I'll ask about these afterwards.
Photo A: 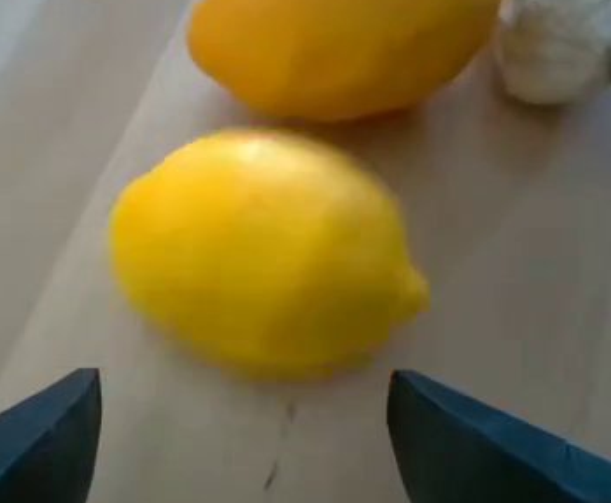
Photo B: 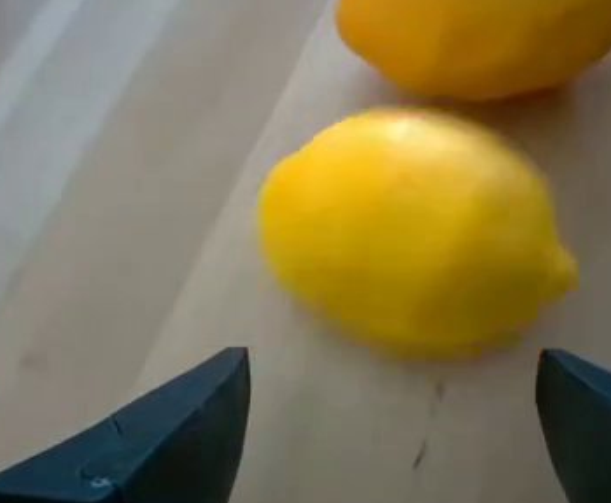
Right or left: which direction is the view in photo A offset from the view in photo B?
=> right
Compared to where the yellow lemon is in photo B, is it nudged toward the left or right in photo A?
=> left
